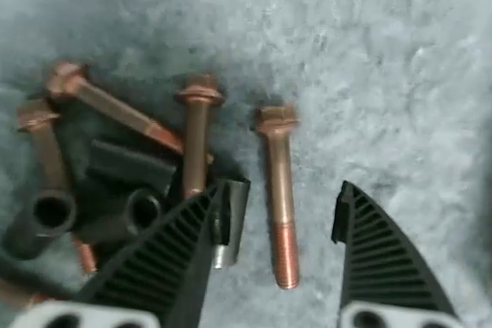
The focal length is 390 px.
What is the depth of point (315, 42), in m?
0.162
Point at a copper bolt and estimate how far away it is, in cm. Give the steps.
Location: (278, 121)
Edge pixels: (277, 107), (279, 286)
Size in pixels = sqrt((279 - 277)**2 + (286 - 107)**2) = 179 px
Real size ~ 7.1 cm
Depth = focal length * real size / size in pixels = 390 * 7.1 / 179 = 15.5 cm
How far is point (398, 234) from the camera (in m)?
0.097
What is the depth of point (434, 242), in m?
0.156
